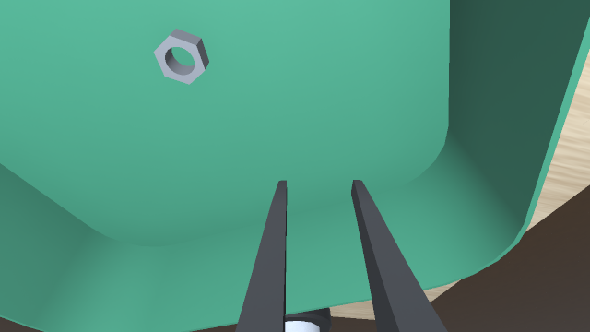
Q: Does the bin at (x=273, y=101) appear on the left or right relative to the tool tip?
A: left
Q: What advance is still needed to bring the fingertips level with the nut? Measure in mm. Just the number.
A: 53
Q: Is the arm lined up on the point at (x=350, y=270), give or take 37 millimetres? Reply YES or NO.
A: NO
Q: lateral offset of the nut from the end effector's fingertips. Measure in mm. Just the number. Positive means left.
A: 65
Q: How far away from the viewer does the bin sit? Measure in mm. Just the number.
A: 153
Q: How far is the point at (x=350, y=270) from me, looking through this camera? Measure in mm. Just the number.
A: 171
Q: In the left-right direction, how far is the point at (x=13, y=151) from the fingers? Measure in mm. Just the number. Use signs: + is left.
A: 176
